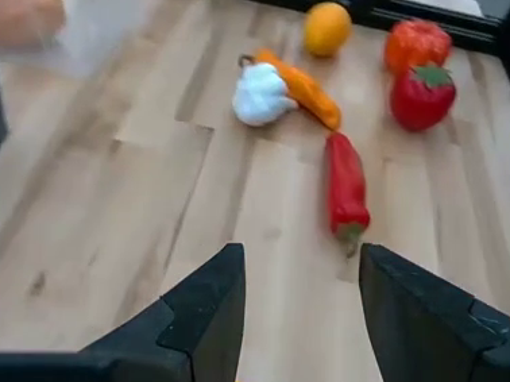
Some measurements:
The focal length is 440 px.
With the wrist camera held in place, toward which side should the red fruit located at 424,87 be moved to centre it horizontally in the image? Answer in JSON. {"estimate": "left"}
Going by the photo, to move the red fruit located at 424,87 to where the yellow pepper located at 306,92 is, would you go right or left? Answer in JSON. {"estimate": "left"}
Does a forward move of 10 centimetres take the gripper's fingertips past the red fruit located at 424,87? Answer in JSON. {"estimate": false}
